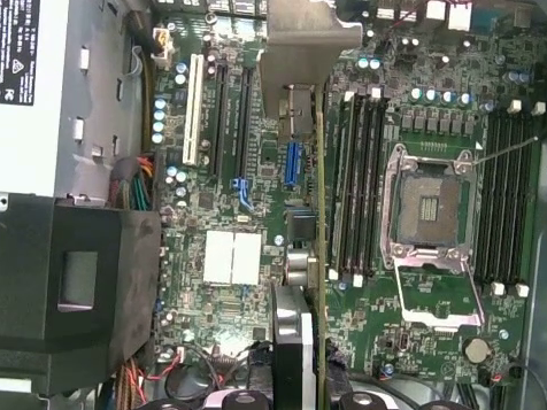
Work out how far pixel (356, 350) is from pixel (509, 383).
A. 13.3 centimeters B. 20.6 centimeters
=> A
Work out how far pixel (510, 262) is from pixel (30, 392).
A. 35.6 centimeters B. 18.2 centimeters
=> A
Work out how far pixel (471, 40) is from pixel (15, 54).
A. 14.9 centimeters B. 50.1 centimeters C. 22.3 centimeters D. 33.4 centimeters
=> D
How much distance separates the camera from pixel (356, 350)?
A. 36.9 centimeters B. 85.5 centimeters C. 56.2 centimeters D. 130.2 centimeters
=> A
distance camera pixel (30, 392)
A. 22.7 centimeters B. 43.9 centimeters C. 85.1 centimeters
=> A
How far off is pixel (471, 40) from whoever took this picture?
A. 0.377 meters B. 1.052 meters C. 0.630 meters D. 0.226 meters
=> A
